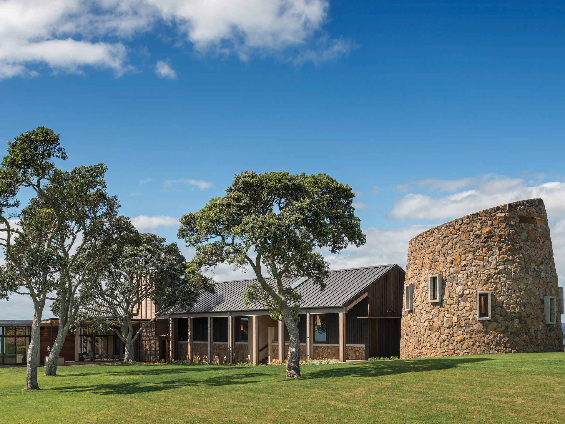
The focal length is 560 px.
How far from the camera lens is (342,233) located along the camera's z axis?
2164 cm

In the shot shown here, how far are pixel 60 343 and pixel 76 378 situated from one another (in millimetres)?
2224

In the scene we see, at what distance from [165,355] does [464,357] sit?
25928 mm

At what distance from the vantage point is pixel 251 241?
19.3 m

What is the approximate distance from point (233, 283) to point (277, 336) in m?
7.94

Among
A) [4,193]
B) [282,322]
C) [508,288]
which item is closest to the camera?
[4,193]

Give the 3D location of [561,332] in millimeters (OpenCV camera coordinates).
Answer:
(12563, 5414, 25570)

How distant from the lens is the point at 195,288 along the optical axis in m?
37.5

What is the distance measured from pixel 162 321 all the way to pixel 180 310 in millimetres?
3597

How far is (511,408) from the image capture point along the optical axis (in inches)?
506

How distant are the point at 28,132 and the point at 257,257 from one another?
376 inches

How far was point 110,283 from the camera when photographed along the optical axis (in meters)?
35.4

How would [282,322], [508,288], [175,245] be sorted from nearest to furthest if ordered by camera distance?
[508,288] < [282,322] < [175,245]

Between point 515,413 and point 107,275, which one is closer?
point 515,413

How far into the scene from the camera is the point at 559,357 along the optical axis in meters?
20.4

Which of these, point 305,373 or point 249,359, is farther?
point 249,359

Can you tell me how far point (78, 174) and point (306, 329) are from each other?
51.2 ft

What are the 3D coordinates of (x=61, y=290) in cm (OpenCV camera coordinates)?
(-887, 315, 2216)

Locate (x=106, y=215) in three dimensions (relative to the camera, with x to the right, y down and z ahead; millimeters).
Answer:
(-8045, 185, 25342)

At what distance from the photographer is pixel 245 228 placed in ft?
62.6

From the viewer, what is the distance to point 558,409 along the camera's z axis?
41.4 feet

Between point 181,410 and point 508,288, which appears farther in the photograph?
point 508,288

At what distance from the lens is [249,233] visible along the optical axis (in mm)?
18944
